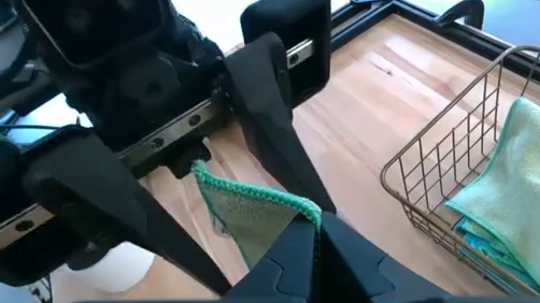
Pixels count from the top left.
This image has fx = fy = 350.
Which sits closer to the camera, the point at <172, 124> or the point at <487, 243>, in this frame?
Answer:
point at <172, 124>
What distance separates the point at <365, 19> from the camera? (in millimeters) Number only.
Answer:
641
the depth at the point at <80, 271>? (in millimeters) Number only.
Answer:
419
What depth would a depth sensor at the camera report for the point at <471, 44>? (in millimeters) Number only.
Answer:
532
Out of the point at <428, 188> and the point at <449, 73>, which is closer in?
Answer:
point at <428, 188>
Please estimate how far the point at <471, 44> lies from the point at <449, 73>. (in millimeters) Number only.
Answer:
65
